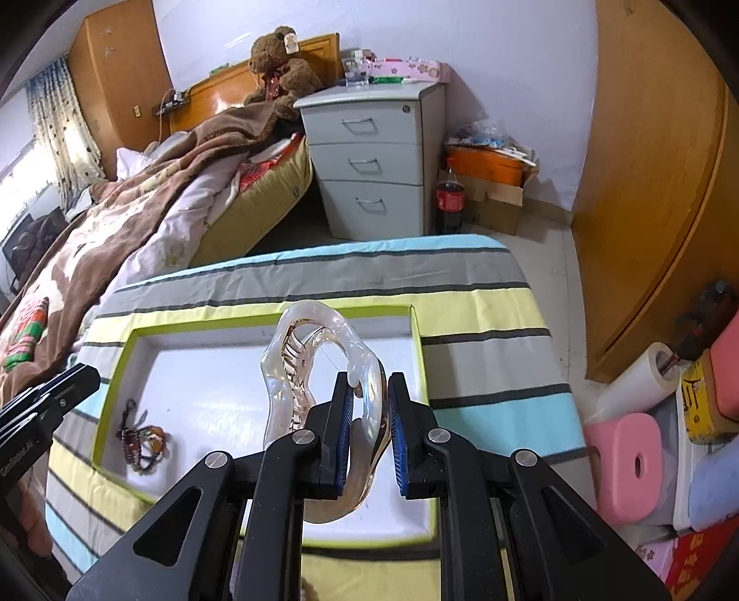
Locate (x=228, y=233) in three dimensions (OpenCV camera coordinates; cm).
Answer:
(-38.5, -21.3, 70.2)

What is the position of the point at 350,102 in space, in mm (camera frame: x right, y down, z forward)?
(-49, -599, 662)

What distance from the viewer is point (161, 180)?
2.572ft

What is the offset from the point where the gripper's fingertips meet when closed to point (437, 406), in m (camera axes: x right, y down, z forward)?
(0.046, 0.028, 0.051)

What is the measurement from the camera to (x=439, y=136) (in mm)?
876

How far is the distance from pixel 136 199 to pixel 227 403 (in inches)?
46.21

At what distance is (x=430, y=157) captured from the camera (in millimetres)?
813

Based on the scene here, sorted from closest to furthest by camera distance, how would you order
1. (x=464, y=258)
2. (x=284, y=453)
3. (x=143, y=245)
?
1. (x=284, y=453)
2. (x=464, y=258)
3. (x=143, y=245)

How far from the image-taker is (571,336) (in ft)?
2.370

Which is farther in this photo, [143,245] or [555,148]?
[555,148]

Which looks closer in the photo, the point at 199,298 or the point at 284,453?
the point at 284,453

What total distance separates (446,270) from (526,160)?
2.905ft

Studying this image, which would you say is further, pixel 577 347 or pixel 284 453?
pixel 577 347

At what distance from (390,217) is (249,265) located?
74.5 cm

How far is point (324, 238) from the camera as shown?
1.126m

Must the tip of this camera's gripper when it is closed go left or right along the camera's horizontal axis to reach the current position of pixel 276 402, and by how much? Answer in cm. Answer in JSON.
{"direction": "left", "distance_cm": 3.6}

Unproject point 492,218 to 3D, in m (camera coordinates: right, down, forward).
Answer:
(0.491, -0.359, 1.001)

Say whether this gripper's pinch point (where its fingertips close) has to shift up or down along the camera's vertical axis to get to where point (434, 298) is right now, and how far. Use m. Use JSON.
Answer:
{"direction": "up", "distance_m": 0.046}

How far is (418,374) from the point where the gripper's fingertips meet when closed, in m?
0.049

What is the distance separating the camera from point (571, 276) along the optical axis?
86.4 centimetres

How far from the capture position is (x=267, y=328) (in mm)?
216

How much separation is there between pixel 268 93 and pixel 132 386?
1.096m

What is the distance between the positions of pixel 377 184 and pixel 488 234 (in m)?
0.496

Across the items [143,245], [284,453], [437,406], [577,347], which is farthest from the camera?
[577,347]

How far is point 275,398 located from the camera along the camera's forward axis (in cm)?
10.4

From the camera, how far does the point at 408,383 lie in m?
0.192

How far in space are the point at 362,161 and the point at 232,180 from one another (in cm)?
41.2
